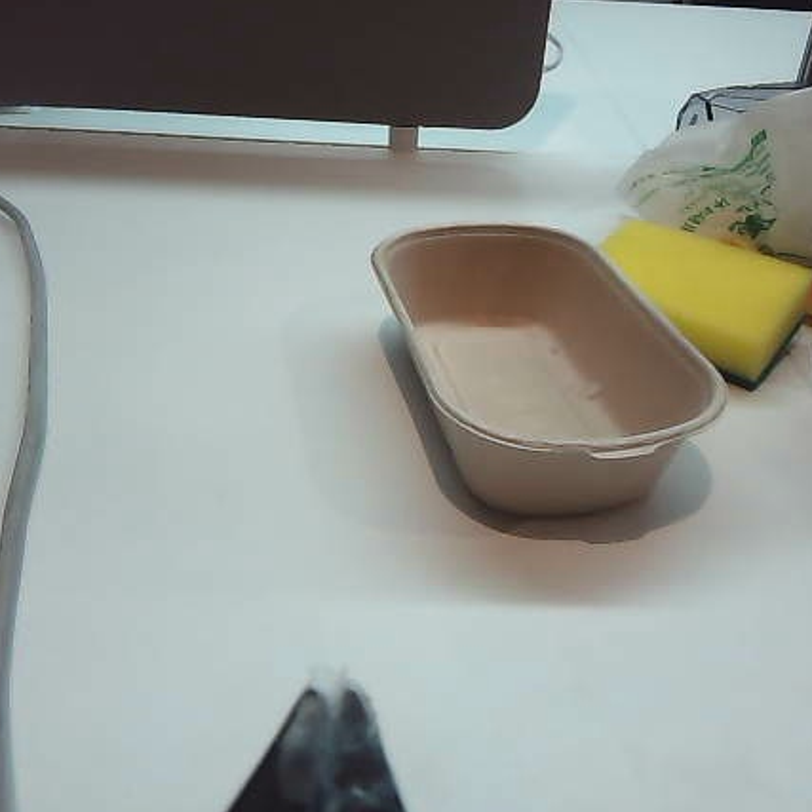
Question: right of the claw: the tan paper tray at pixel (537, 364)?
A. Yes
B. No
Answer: A

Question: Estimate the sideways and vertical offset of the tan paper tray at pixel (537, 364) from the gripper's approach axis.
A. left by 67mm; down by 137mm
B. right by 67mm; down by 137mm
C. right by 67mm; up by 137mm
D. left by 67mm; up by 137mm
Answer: B

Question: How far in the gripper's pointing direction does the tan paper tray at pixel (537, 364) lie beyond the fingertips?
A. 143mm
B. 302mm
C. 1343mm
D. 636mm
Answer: B

